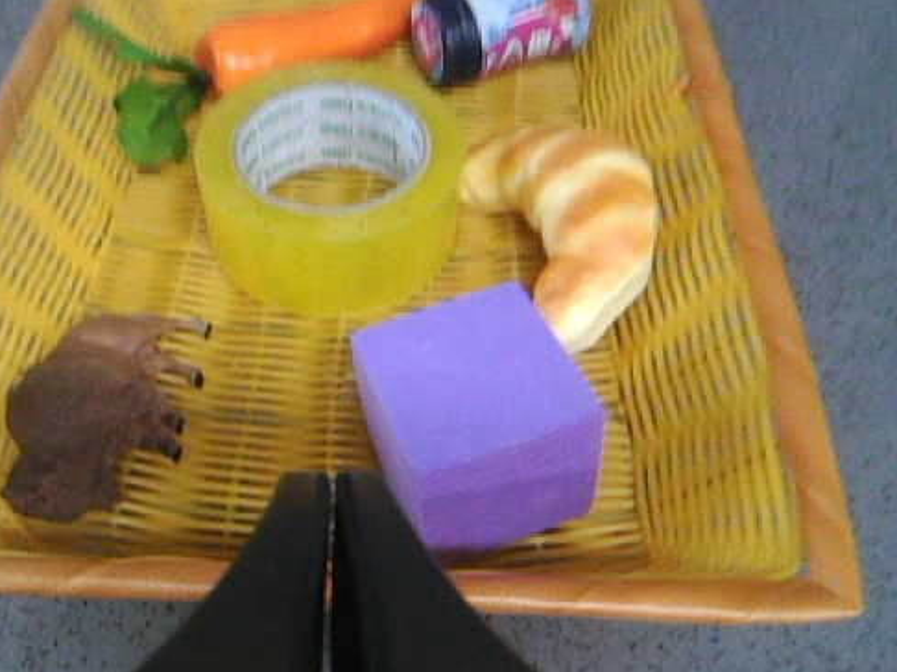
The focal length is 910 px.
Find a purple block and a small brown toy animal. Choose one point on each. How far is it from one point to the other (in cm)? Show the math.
Purple block: pixel (482, 414), depth ≈ 26.2 cm
Small brown toy animal: pixel (89, 405), depth ≈ 30.2 cm
Difference across the image ≈ 12.4 cm
Depth difference = 30.2 - 26.2 = 4.0 cm
Straight-line distance = √(difference across the image² + depth difference²) = √(12.4² + 4.0²) = 13.0 cm
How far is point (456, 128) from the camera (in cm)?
36.8
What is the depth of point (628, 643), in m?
0.289
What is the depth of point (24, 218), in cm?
34.5
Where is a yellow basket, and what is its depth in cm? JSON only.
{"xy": [717, 525], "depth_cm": 26.9}
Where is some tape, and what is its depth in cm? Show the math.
Location: (314, 261)
Edges: (206, 211), (462, 165)
Size in the image = √((462 - 206)² + (211 - 165)²) = 260 px
Actual size ≈ 10.2 cm
Depth = focal length · actual size / size in the image = 910 · 10.2 / 260 = 35.7 cm
